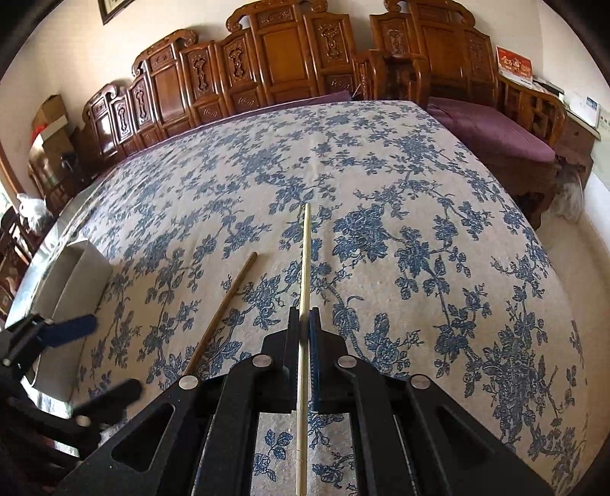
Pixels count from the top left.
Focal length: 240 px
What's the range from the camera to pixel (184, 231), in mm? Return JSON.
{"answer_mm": 250}

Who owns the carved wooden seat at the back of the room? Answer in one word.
Unknown

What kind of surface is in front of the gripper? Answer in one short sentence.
It is a table covered with a pale cloth that has a blue floral pattern.

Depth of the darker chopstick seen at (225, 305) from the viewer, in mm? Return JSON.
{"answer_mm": 174}

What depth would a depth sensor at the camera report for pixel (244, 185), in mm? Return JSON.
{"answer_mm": 284}

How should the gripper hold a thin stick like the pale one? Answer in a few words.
Gently, without bending it.

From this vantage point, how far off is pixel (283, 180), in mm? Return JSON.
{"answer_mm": 274}

